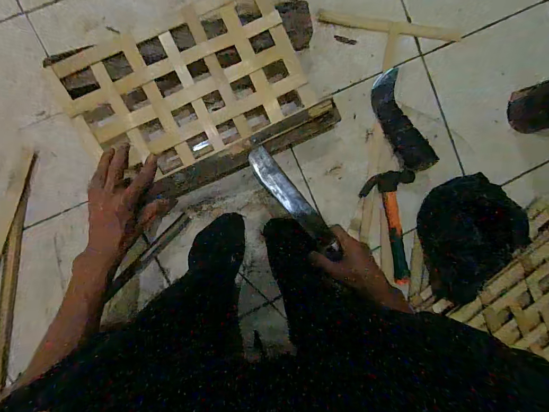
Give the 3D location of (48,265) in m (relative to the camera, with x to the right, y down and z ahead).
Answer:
(-0.374, 0.098, 0.502)

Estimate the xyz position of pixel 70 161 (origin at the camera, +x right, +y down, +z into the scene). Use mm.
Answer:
(-325, -72, 484)

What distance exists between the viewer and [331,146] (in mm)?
549

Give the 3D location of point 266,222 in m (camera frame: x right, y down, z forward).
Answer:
(-0.015, 0.030, 0.542)

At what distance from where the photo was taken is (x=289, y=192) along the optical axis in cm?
50.3

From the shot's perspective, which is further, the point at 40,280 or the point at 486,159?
the point at 486,159

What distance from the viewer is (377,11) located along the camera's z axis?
54.9 centimetres

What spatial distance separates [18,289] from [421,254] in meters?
0.711

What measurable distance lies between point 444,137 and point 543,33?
0.265m

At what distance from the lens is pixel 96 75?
441 mm

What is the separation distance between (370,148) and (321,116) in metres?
0.124

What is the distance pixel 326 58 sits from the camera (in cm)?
53.6

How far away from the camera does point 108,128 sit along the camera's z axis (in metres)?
0.458

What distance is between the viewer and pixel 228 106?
0.475 m

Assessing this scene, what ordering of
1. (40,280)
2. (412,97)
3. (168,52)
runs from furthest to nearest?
1. (412,97)
2. (40,280)
3. (168,52)

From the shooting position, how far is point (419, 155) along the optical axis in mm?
547

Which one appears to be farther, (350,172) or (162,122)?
(350,172)

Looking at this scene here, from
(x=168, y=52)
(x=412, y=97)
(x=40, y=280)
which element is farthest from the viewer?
(x=412, y=97)

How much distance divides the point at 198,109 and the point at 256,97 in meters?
0.092

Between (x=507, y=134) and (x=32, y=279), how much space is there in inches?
35.01

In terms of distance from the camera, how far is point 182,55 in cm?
45.7
